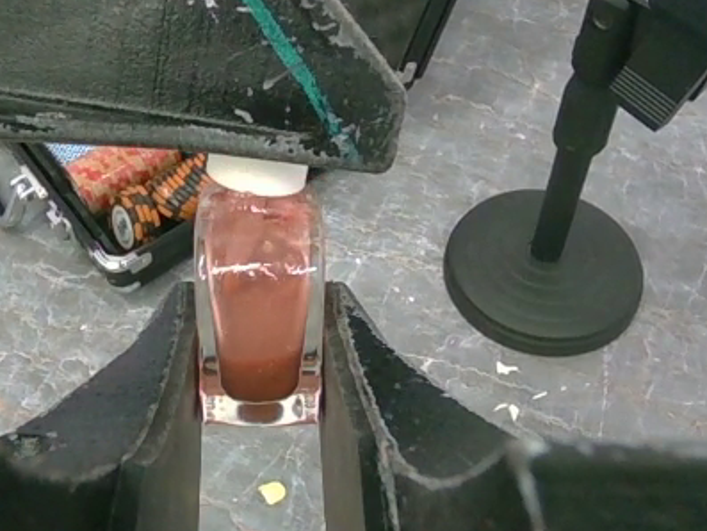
viewer distance to the surface at (483, 344) = 0.437 m.
the surface at (659, 332) camera range = 0.442 m.
viewer distance to the surface at (341, 252) = 0.476 m.
the surface at (298, 49) z-depth = 0.100 m.
